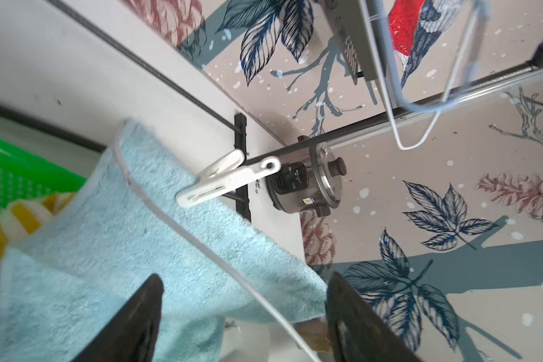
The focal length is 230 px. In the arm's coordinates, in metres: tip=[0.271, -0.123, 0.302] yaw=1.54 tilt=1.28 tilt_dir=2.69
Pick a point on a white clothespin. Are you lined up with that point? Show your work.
White clothespin: at (222, 177)
Where the gripper would land if lowered vertically: (96, 297)
Error right in the picture ≈ 0.019 m
Error up in the picture ≈ 0.064 m
Picture right, in the arm's axes = (cos(yaw), sin(yaw)) = (cos(1.54), sin(1.54)) = (0.031, 1.000)
Picture up, in the arm's axes = (-sin(yaw), cos(yaw)) = (-1.000, 0.031)
Move = error right × picture right + error up × picture up = 0.019 × (0.031, 1.000) + 0.064 × (-1.000, 0.031) = (-0.063, 0.021) m
New position = tip + move = (0.271, -0.123) + (-0.063, 0.021) = (0.208, -0.102) m
Distance to move = √((-0.063)² + 0.021²) = 0.066 m
Lined up (within 0.02 m)? 0.066 ≥ 0.02, so no
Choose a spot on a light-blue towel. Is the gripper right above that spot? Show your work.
Light-blue towel: at (72, 272)
Where the gripper would land if lowered vertically: (96, 297)
Error right in the picture ≈ -0.021 m
Error up in the picture ≈ 0.011 m
Picture right, in the arm's axes = (cos(yaw), sin(yaw)) = (cos(1.54), sin(1.54)) = (0.031, 1.000)
Picture up, in the arm's axes = (-sin(yaw), cos(yaw)) = (-1.000, 0.031)
Move = error right × picture right + error up × picture up = -0.021 × (0.031, 1.000) + 0.011 × (-1.000, 0.031) = (-0.012, -0.021) m
New position = tip + move = (0.271, -0.123) + (-0.012, -0.021) = (0.259, -0.144) m
Distance to move = √((-0.012)² + (-0.021)²) = 0.024 m
Lined up (within 0.02 m)? 0.024 ≥ 0.02, so no
